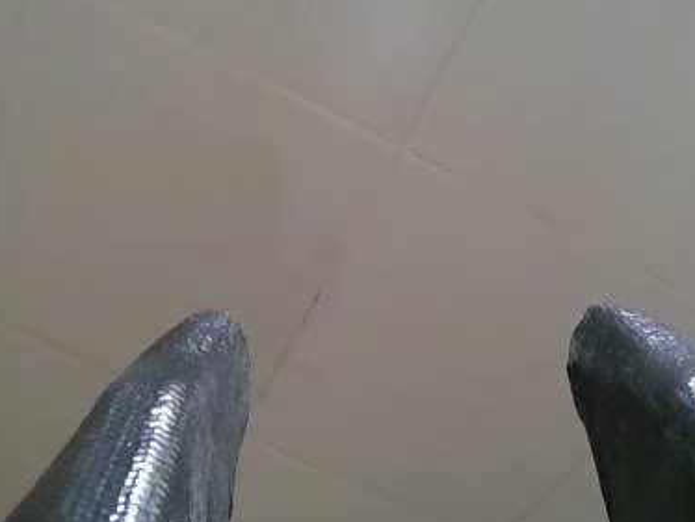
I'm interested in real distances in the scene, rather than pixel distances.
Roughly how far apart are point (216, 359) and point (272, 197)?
30.3cm

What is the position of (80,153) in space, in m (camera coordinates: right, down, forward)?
(-0.139, -0.056, 0.395)

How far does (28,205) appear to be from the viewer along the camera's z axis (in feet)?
1.39

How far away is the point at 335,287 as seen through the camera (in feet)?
1.33

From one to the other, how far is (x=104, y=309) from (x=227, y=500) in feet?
1.27

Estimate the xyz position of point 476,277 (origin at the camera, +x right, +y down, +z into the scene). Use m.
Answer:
(0.066, 0.009, 0.383)

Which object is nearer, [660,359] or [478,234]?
[660,359]

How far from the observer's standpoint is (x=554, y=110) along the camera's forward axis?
326mm

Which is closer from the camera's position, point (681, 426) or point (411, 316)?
point (681, 426)

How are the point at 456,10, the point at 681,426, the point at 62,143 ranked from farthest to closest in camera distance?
the point at 62,143 > the point at 456,10 > the point at 681,426

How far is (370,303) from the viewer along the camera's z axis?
1.333 ft

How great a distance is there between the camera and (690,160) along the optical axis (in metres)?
0.33

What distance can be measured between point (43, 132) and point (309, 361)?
190 millimetres

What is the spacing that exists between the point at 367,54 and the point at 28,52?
0.17 m

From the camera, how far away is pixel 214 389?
0.08 m

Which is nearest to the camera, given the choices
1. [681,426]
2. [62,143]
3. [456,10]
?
[681,426]

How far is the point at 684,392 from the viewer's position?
7.1 cm

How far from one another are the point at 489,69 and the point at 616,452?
260 millimetres

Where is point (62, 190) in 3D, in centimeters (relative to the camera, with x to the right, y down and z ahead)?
(-15.5, -3.8, 41.1)

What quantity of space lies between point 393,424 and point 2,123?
275 mm

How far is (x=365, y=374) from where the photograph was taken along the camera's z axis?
1.428 ft

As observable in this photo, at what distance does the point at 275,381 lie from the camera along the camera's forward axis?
45.5 centimetres

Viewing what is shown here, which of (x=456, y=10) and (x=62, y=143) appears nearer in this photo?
(x=456, y=10)
